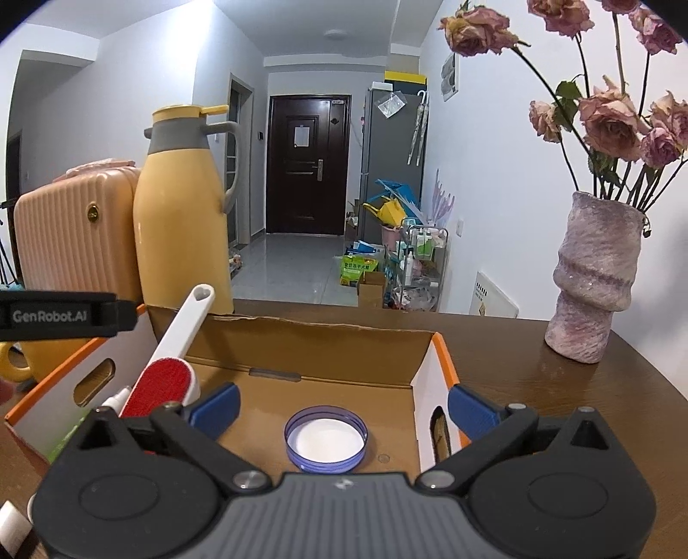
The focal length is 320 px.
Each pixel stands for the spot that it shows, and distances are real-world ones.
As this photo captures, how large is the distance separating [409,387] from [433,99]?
2.70m

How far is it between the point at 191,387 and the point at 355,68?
4.81 meters

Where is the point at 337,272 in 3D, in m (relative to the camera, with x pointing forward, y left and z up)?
(3.223, 0.081, 0.386)

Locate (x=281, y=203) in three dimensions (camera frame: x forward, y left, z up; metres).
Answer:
(4.459, 0.930, 1.570)

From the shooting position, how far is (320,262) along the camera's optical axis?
137.13 inches

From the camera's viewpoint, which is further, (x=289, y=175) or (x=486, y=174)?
(x=289, y=175)

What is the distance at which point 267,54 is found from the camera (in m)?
3.26

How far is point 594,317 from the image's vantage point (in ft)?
1.17

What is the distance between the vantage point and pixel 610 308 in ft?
1.08

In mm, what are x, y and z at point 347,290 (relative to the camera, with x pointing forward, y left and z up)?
(2769, -20, 174)

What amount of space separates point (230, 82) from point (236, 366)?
360.1cm

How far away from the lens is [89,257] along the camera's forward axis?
1.185 feet

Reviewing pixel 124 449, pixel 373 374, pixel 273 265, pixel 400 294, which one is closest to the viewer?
pixel 124 449

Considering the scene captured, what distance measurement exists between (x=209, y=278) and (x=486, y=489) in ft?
1.40

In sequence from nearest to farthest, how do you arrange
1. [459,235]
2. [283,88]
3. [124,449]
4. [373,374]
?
[124,449]
[373,374]
[459,235]
[283,88]

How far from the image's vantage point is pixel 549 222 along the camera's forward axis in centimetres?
81.1

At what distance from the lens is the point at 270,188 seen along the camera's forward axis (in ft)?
14.37

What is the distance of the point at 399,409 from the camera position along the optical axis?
0.30 metres

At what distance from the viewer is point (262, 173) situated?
13.937 feet

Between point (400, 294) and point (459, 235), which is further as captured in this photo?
point (400, 294)

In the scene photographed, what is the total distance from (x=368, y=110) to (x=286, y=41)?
1.86 meters

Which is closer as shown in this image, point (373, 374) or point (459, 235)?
point (373, 374)

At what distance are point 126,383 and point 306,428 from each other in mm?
206
